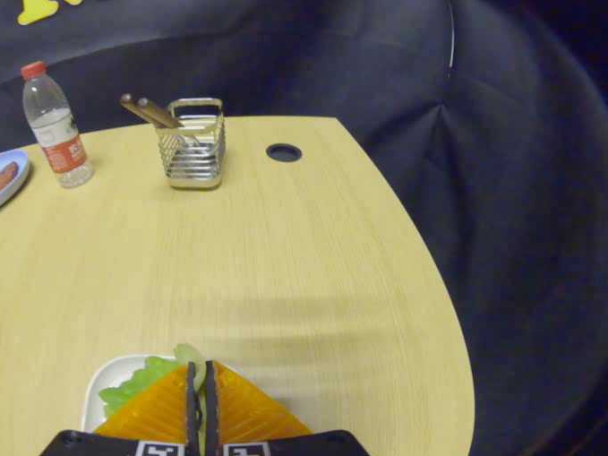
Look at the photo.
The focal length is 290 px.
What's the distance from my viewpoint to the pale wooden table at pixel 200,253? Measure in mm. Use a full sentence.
In this image, the depth of the pale wooden table at pixel 200,253 is roughly 279 mm.
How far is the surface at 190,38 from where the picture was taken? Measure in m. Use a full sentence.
From the viewpoint of this photo, the surface at 190,38 is 0.461 m away.
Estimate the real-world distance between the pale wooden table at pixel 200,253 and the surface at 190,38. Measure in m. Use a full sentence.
The real-world distance between the pale wooden table at pixel 200,253 and the surface at 190,38 is approximately 0.554 m.
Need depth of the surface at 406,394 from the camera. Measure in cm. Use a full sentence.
From the lens, the surface at 406,394 is about 20.2 cm away.
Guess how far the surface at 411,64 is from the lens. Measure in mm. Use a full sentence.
The estimated depth of the surface at 411,64 from the camera is 599 mm.
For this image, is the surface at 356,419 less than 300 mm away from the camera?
yes
